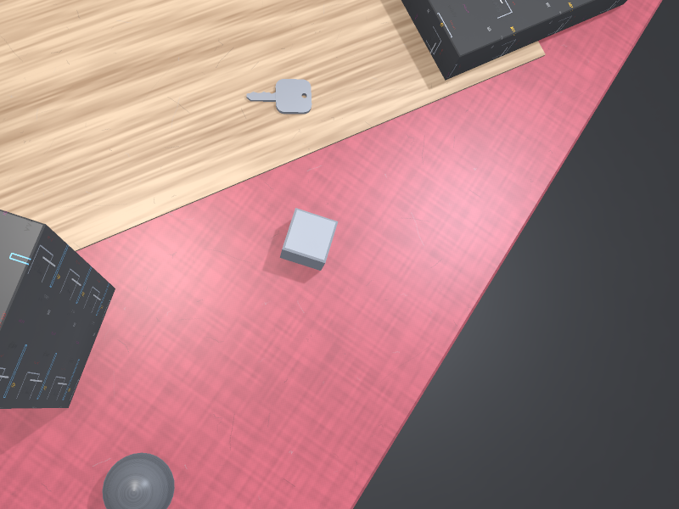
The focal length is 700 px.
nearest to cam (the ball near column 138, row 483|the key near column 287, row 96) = the ball
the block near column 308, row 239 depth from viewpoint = 0.47 metres
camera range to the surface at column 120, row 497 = 0.41 metres
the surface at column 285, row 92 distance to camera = 0.51 metres
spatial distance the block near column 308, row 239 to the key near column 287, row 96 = 0.12 metres
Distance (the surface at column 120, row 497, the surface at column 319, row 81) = 0.32 metres
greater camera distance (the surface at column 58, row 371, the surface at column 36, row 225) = the surface at column 58, row 371
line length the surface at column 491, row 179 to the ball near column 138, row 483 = 0.33 metres
